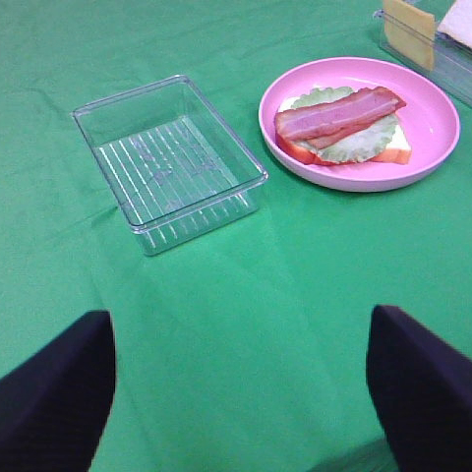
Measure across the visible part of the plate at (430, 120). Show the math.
Real span ≈ 20.7 cm
Edge pixels: (260, 124), (459, 124)
Apparent span = 459 − 260 = 199 px
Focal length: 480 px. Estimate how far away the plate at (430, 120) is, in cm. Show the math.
Depth = focal length × real span / apparent span = 480 × 20.7 / 199 = 49.9 cm
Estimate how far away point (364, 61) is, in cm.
58.5
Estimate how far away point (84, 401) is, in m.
0.10
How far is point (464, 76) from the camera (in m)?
0.56
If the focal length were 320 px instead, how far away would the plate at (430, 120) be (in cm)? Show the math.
Depth = focal length × real span / apparent span = 320 × 20.7 / 199 = 33.3 cm
